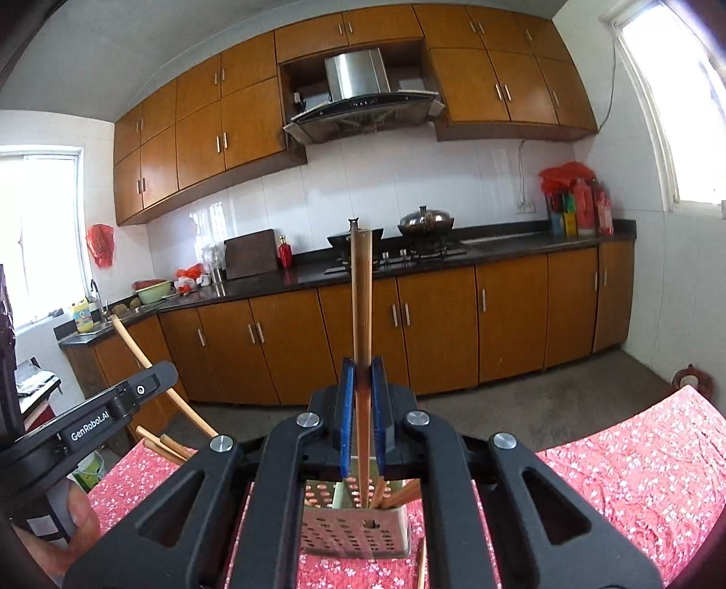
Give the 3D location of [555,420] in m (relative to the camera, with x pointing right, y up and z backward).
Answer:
(0.952, -0.621, -1.039)

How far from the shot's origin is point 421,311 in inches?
53.49

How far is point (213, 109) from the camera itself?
1.357 m

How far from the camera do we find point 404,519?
0.628 feet

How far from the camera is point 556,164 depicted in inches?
62.45

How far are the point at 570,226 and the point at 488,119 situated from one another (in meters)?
0.886

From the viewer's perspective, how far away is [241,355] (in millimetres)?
1518

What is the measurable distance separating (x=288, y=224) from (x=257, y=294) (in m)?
0.696

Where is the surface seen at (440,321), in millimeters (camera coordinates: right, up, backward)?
(388, -134, -1365)

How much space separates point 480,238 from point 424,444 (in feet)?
6.366

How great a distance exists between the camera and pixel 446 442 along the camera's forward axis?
0.216ft

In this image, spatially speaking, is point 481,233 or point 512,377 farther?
point 481,233

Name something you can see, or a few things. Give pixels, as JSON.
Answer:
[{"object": "loose chopstick", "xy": [421, 564]}]

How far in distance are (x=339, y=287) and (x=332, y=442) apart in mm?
1298

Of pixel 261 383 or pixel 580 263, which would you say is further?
pixel 261 383

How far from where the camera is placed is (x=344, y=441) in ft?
0.236

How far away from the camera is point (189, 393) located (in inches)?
66.15

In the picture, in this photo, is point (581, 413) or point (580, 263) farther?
point (580, 263)
